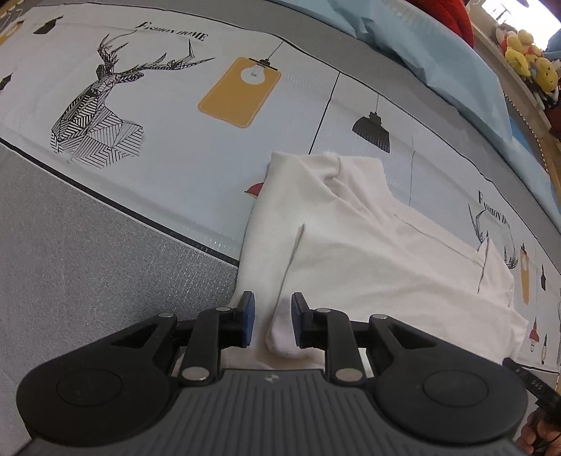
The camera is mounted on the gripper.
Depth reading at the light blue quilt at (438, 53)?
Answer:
around 35.9 cm
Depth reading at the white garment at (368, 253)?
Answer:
around 19.8 cm
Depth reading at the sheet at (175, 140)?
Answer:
around 21.8 cm
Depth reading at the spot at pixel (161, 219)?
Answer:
around 19.6 cm
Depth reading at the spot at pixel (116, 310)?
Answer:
around 16.6 cm
